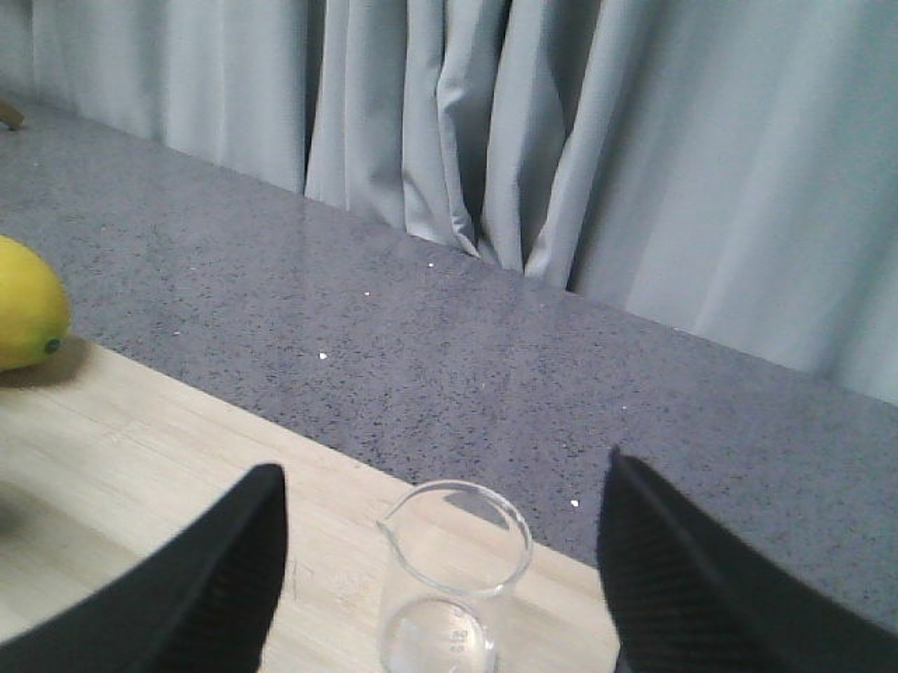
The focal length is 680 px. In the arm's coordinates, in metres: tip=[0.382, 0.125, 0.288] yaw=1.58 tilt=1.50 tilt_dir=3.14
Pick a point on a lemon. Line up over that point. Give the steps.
Lemon: pixel (32, 295)
Spot straight below the gripper: below the image
Gap right in the image ≈ -0.190 m
Gap up in the image ≈ 0.219 m
Image right, in the arm's axes = (cos(yaw), sin(yaw)) = (cos(1.58), sin(1.58)) = (-0.009, 1.000)
Image up, in the arm's axes = (-sin(yaw), cos(yaw)) = (-1.000, -0.009)
Move = gap right · image right + gap up · image up = -0.190 · (-0.009, 1.000) + 0.219 · (-1.000, -0.009) = (-0.217, -0.192) m
Target = tip + move = (0.382, 0.125) + (-0.217, -0.192) = (0.165, -0.067) m
Distance to move = √((-0.217)² + (-0.192)²) = 0.290 m
Already lined up (within 0.02 m)? 0.290 ≥ 0.02, so no
